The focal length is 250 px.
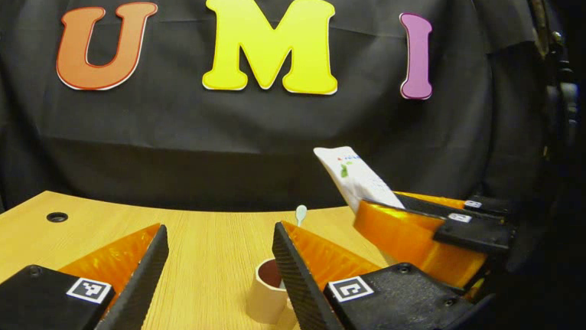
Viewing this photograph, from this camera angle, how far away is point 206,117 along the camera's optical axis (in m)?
0.521

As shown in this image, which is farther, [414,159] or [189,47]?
[414,159]

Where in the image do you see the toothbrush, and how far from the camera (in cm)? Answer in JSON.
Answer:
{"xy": [301, 214], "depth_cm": 30.2}

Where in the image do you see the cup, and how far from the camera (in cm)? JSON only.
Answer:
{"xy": [267, 298], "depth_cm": 23.0}

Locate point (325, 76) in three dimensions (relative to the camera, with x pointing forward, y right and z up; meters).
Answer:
(0.588, 0.093, 0.247)

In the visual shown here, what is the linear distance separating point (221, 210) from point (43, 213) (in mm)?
435

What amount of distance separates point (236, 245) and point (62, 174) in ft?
1.641

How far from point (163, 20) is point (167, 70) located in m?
0.162

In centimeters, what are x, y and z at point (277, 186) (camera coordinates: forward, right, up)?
(61.7, -3.8, -6.1)

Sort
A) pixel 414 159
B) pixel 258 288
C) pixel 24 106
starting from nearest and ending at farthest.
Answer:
pixel 258 288
pixel 24 106
pixel 414 159

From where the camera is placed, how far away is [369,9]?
584 millimetres

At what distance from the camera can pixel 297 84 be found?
0.571 metres

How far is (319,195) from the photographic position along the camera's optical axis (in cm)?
66.8

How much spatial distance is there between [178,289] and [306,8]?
29.26 inches

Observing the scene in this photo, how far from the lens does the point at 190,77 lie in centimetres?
49.5

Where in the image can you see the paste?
(356,178)

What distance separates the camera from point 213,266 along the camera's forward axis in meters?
0.352

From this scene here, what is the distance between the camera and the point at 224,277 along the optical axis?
33.3cm

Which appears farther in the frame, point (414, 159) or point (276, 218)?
point (414, 159)

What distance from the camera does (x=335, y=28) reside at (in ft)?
1.860
